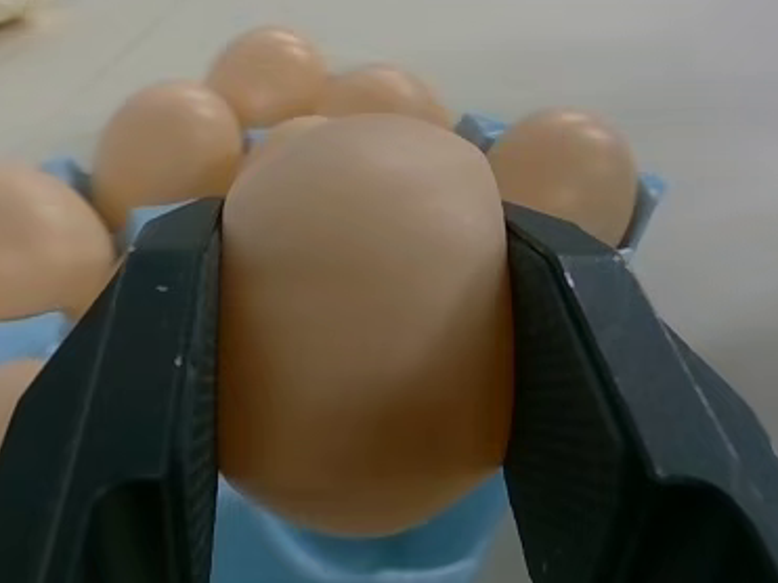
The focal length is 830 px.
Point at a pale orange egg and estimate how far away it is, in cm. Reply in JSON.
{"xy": [359, 298], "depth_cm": 8.5}
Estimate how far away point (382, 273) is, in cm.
8.5
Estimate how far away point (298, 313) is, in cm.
8.6
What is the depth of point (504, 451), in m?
0.09
